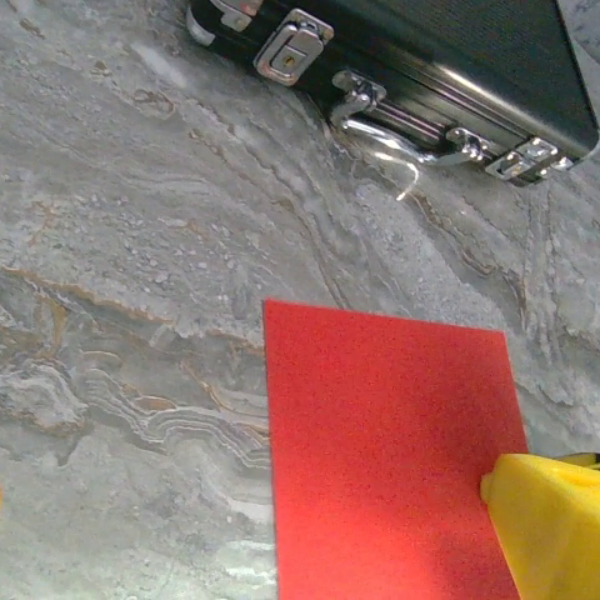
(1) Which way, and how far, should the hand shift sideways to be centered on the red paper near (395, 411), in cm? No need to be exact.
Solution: That's 9 cm to the right.
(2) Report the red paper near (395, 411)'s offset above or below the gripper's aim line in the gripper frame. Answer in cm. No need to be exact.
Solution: It's 10 cm down in the gripper's frame.
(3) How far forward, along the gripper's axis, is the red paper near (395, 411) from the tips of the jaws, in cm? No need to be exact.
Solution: 15 cm ahead.
